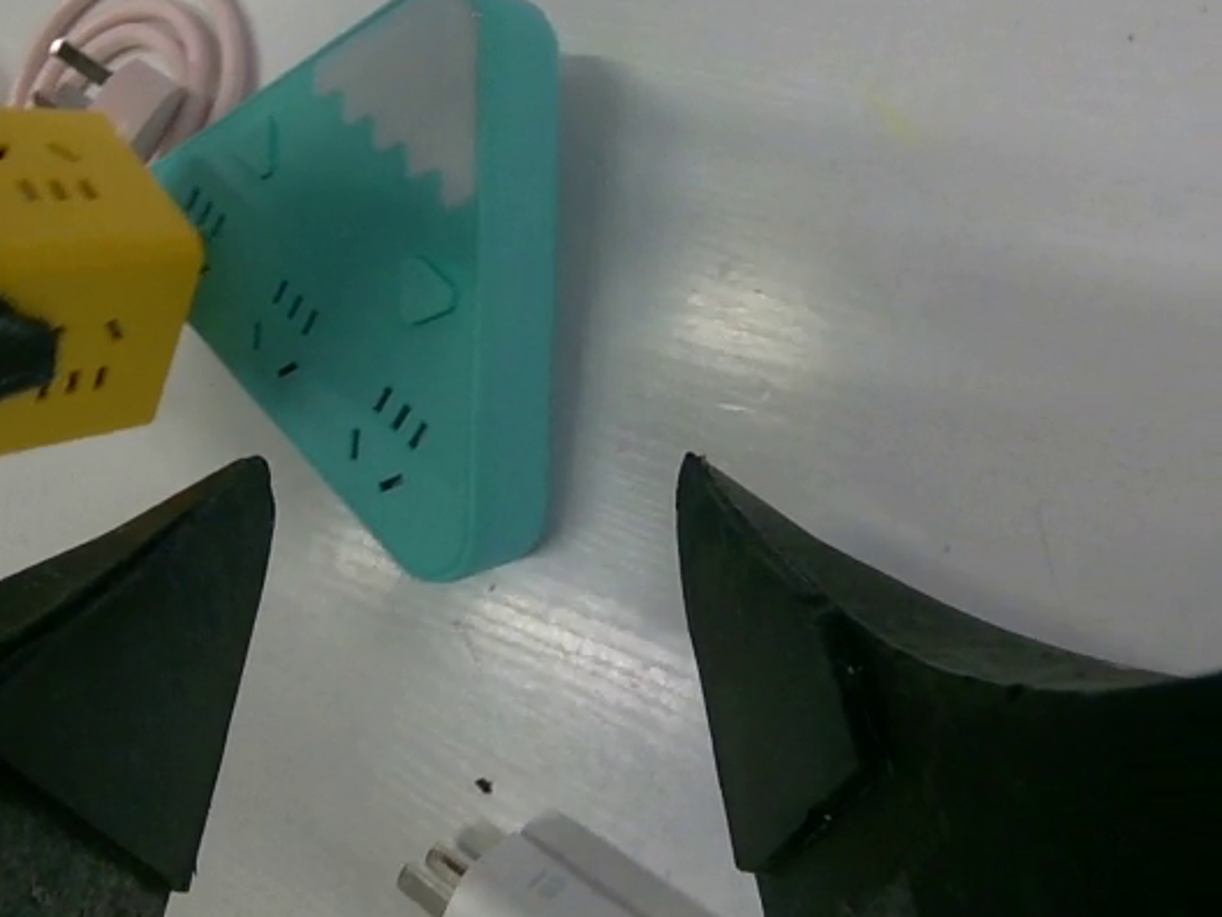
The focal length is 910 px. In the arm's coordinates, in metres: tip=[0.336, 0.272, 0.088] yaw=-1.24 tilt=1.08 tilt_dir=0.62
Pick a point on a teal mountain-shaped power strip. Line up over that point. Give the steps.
Teal mountain-shaped power strip: pixel (373, 200)
Going straight down, the gripper lands at: (633, 483)
Error right in the image ~ -0.045 m
Error up in the image ~ 0.063 m
Image right, in the arm's axes = (cos(yaw), sin(yaw)) = (cos(-1.24), sin(-1.24)) = (0.325, -0.946)
Image up, in the arm's axes = (-sin(yaw), cos(yaw)) = (0.946, 0.325)
Move = error right * image right + error up * image up = -0.045 * (0.325, -0.946) + 0.063 * (0.946, 0.325) = (0.045, 0.063) m
Goal = tip + move = (0.336, 0.272) + (0.045, 0.063) = (0.381, 0.335) m
Length of the move = sqrt(0.045**2 + 0.063**2) = 0.077 m
Lined up to begin with (within 0.02 m)? 0.077 >= 0.02, so no
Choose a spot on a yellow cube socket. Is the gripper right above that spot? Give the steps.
Yellow cube socket: pixel (33, 209)
Going straight down, the gripper lands at: (633, 483)
Error right in the image ~ -0.094 m
Error up in the image ~ 0.055 m
Image right, in the arm's axes = (cos(yaw), sin(yaw)) = (cos(-1.24), sin(-1.24)) = (0.325, -0.946)
Image up, in the arm's axes = (-sin(yaw), cos(yaw)) = (0.946, 0.325)
Move = error right * image right + error up * image up = -0.094 * (0.325, -0.946) + 0.055 * (0.946, 0.325) = (0.021, 0.107) m
Goal = tip + move = (0.336, 0.272) + (0.021, 0.107) = (0.357, 0.379) m
Length of the move = sqrt(0.021**2 + 0.107**2) = 0.109 m
Lined up (within 0.02 m)? 0.109 >= 0.02, so no
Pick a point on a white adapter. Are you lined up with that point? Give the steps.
White adapter: pixel (542, 876)
Going straight down, the gripper lands at: (633, 483)
Error right in the image ~ -0.018 m
Error up in the image ~ -0.088 m
Image right, in the arm's axes = (cos(yaw), sin(yaw)) = (cos(-1.24), sin(-1.24)) = (0.325, -0.946)
Image up, in the arm's axes = (-sin(yaw), cos(yaw)) = (0.946, 0.325)
Move = error right * image right + error up * image up = -0.018 * (0.325, -0.946) + (-0.088) * (0.946, 0.325) = (-0.089, -0.012) m
Goal = tip + move = (0.336, 0.272) + (-0.089, -0.012) = (0.247, 0.260) m
Length of the move = sqrt((-0.089)**2 + (-0.012)**2) = 0.090 m
Lined up (within 0.02 m)? 0.090 >= 0.02, so no
